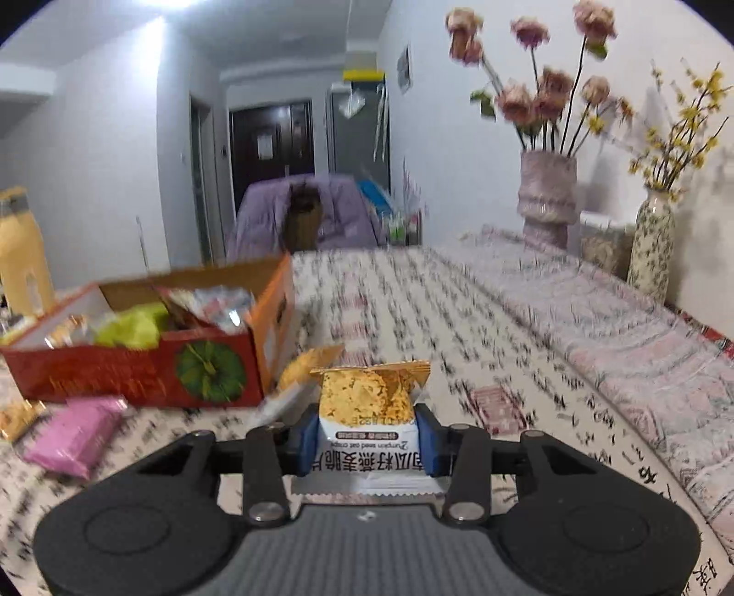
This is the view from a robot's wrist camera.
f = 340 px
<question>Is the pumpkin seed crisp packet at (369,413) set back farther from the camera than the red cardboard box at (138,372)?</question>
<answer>no</answer>
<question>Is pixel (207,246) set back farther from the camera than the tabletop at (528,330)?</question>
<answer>yes</answer>
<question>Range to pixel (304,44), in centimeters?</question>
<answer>Roughly 295.8 cm from the viewpoint.</answer>
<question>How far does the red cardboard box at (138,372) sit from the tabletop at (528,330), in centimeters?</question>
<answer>About 39.7 cm apart.</answer>
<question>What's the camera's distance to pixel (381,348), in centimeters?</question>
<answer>Maybe 34.5 cm.</answer>
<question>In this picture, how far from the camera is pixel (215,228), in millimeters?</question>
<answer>About 3826 mm.</answer>
